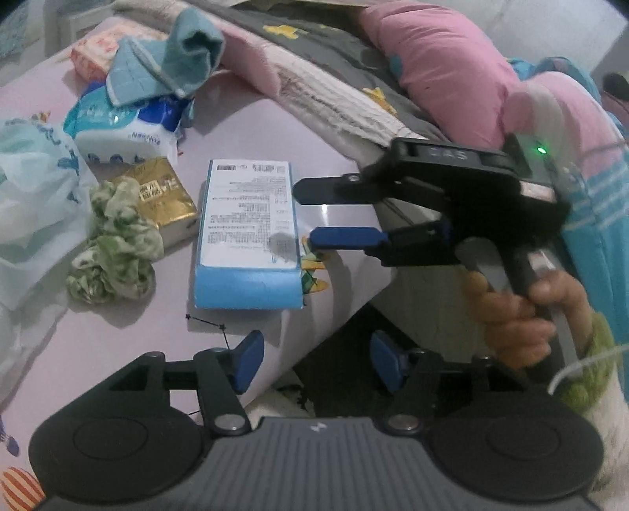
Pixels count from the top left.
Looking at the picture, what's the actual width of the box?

Roughly 6.5 cm

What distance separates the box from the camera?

Roughly 18.6 cm

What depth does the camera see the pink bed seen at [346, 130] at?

Roughly 30.6 cm

